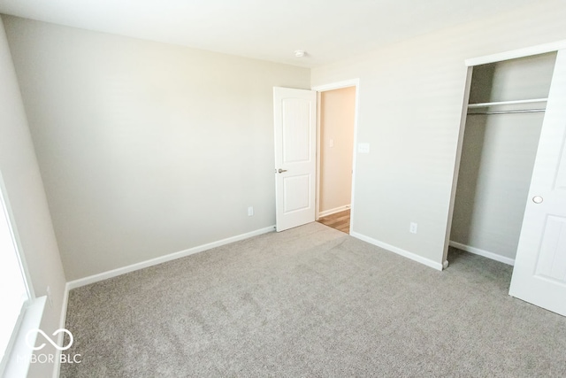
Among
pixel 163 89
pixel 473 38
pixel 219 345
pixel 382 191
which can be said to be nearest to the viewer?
pixel 219 345

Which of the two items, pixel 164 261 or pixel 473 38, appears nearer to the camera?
pixel 473 38

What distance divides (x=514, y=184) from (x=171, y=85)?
145 inches

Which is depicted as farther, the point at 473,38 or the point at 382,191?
the point at 382,191

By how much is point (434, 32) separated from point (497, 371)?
2.72 m

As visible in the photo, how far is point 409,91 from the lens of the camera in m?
2.68

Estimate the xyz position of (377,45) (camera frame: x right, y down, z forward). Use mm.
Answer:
(1025, -1559, 2760)

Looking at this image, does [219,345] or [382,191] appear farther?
[382,191]

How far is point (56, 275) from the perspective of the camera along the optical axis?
203cm

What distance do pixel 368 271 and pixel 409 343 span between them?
941 millimetres

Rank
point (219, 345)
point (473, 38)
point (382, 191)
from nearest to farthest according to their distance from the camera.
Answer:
1. point (219, 345)
2. point (473, 38)
3. point (382, 191)

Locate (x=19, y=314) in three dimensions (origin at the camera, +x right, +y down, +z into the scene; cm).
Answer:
(-139, 66, 133)

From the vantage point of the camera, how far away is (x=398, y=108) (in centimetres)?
280

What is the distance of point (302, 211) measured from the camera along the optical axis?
3.98 metres

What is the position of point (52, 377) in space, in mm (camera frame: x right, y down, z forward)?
(-1312, 1073, 1444)

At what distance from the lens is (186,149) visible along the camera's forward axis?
283 cm

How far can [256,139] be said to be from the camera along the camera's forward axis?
336cm

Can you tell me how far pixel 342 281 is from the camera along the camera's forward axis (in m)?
2.48

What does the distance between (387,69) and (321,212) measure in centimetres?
241

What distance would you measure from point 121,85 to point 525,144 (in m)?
3.93

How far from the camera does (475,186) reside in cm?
290

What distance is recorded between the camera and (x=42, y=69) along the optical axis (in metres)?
2.06

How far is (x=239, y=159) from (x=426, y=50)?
2.33m
